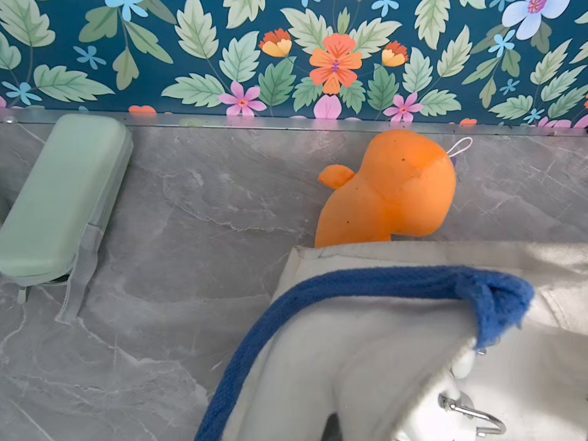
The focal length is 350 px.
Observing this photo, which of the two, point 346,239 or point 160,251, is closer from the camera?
point 346,239

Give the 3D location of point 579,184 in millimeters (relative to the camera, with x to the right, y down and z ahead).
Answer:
(473, -57, 500)

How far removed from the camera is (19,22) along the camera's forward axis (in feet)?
1.384

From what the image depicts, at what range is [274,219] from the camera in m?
0.433

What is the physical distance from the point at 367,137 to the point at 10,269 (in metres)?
0.421

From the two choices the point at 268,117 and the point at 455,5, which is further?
the point at 268,117

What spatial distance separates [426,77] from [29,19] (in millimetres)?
459

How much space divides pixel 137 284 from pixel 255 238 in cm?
12.4

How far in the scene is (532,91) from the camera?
50.0cm

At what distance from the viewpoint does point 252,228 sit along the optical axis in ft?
1.398

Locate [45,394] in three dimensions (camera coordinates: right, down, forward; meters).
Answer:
(-0.209, 0.141, 0.339)

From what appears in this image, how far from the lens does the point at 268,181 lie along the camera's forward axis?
461 mm

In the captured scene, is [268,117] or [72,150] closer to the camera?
[72,150]

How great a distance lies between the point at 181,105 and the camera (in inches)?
20.00

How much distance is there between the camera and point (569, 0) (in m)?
0.389

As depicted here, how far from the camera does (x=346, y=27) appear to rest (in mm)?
422

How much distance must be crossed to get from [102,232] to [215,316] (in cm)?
14.0
